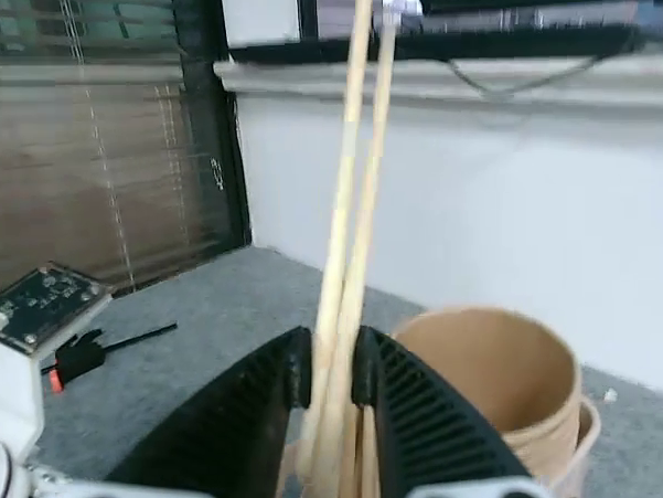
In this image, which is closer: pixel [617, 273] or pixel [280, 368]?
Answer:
Pixel [280, 368]
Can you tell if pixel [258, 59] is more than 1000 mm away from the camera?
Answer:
No
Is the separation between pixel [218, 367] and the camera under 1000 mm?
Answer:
Yes
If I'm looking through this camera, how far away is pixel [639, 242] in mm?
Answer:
About 398 mm
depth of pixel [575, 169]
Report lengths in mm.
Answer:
About 416 mm
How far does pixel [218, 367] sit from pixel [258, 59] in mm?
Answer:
About 367 mm
